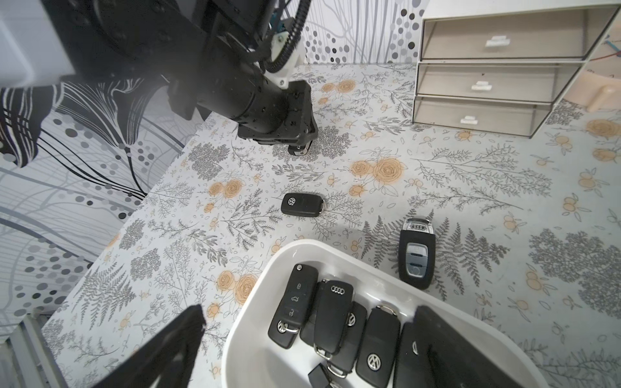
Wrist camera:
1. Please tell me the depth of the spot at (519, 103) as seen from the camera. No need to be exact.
Approximately 26 centimeters.
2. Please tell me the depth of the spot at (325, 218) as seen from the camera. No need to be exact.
Approximately 33 centimeters.
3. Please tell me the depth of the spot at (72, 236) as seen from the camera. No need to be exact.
Approximately 46 centimeters.
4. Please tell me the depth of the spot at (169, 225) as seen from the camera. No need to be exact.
Approximately 42 centimeters.
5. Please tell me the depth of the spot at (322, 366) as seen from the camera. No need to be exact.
Approximately 23 centimeters.
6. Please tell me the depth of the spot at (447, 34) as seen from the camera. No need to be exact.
Approximately 25 centimeters.
